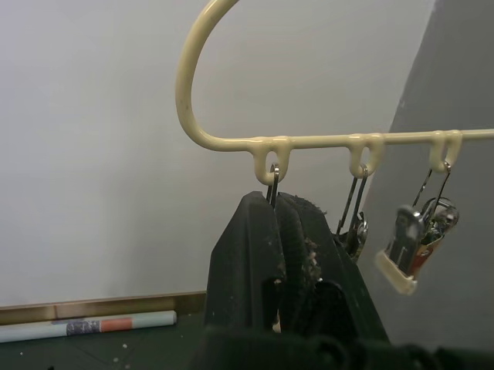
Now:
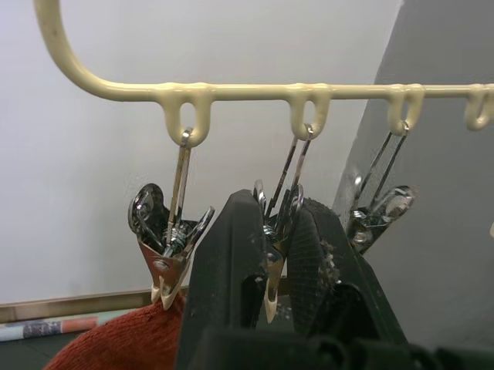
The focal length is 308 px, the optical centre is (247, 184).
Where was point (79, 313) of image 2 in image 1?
[116, 313]
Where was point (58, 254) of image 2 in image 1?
[97, 257]
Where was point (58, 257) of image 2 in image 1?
[97, 260]
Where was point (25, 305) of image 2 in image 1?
[68, 305]
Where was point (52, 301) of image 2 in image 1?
[92, 301]
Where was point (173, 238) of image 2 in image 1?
hidden
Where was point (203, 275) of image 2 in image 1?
on the gripper
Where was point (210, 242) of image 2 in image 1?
on the gripper
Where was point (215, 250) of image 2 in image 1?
on the gripper
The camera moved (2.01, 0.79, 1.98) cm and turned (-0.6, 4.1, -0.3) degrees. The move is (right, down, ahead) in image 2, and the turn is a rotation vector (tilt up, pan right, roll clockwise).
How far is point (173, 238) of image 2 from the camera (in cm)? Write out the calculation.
Match in image 1: hidden, so can't triangulate
Estimated depth ≈ 11.0 cm
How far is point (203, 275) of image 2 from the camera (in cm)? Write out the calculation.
Match in image 1: it moves with the camera, so can't triangulate
Estimated depth ≈ 6.6 cm
